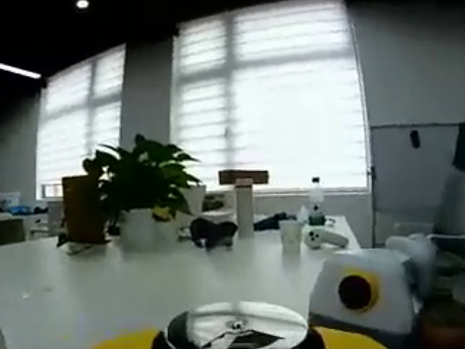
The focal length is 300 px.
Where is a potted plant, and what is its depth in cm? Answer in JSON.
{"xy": [142, 180], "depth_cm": 90.4}
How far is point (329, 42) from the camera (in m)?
2.241
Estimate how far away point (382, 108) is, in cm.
206.6
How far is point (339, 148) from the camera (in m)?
2.261
